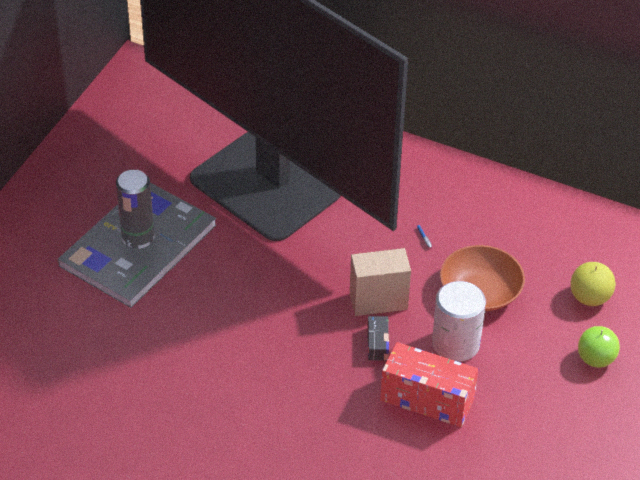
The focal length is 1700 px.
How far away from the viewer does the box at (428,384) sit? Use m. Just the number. 2.48
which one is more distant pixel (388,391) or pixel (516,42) pixel (516,42)
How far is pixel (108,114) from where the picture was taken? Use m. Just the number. 2.96
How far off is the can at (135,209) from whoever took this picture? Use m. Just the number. 2.65
